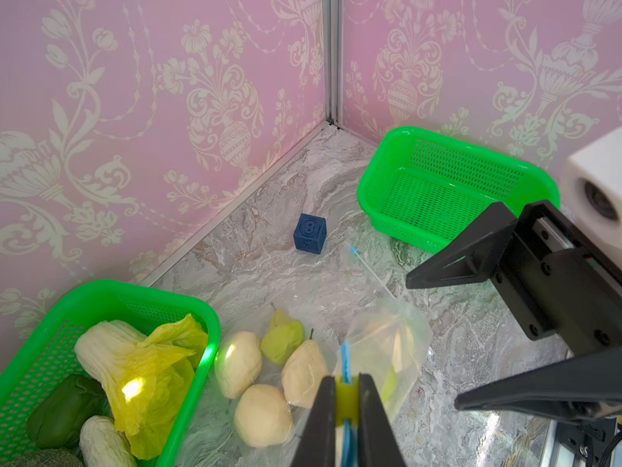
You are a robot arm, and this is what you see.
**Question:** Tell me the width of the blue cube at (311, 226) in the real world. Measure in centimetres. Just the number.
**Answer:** 6.3

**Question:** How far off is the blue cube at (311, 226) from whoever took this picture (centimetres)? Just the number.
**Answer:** 54.6

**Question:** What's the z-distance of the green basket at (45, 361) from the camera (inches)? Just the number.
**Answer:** 15.6

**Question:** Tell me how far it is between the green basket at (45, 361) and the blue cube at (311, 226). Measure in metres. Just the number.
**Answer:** 0.446

